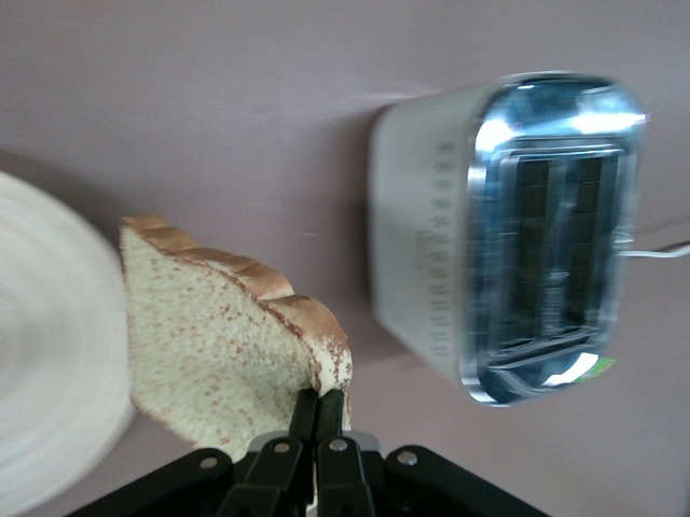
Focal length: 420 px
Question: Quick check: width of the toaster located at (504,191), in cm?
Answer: 21.7

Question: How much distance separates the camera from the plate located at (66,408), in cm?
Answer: 35.2

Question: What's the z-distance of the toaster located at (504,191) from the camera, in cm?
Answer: 27.5

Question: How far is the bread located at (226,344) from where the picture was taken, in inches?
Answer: 7.0

